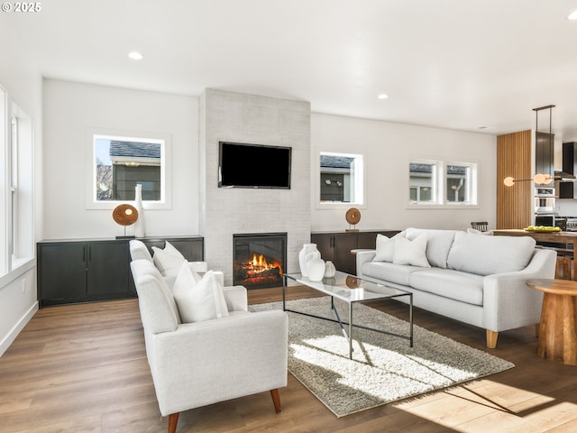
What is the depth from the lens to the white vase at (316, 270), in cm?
365.6
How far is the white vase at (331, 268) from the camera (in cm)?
378.1
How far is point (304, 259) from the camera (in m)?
3.959
